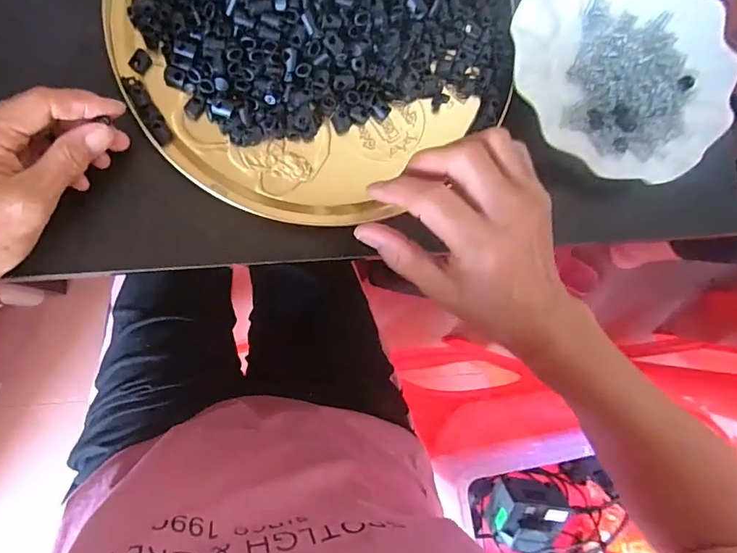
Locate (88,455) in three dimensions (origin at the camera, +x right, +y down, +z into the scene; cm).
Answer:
(-26.5, 16.9, 41.3)

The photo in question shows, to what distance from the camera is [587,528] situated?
640 millimetres

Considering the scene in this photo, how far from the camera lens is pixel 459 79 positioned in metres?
0.39

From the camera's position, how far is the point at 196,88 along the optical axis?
32.8cm

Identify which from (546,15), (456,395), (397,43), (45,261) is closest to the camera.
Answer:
(45,261)

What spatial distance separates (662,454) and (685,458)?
0.038ft

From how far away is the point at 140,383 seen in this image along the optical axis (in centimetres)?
42.8

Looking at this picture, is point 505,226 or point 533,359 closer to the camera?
point 505,226

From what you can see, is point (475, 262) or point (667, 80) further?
point (667, 80)

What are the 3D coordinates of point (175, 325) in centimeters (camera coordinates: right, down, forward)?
(-19.8, 5.0, 46.4)

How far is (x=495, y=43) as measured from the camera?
1.290 ft

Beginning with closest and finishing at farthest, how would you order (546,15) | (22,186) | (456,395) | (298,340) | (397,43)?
(22,186) < (397,43) < (546,15) < (298,340) < (456,395)

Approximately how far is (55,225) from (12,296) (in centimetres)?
74.6

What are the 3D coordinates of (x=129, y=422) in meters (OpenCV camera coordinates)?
(-0.227, 0.138, 0.422)

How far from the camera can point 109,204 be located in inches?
12.22

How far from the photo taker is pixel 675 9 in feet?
1.44

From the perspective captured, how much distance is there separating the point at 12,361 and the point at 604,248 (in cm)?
131.0

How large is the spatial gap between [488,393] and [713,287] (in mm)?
900

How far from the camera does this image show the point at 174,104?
330mm

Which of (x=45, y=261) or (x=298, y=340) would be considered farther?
(x=298, y=340)

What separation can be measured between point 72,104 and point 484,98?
0.958ft

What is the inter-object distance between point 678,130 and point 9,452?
3.783 ft

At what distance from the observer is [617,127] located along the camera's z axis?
1.342 ft
